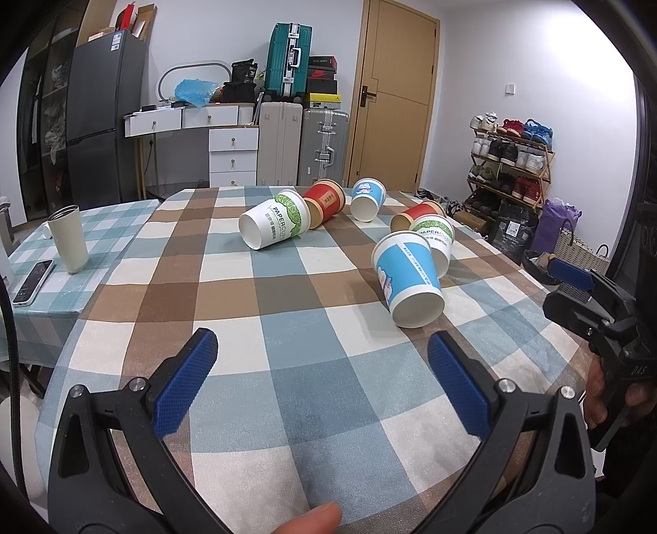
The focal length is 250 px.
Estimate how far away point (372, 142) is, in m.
2.325
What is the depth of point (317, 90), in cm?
161.1
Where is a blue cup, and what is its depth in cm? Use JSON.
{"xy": [402, 260], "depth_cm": 24.2}
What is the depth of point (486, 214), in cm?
159.6
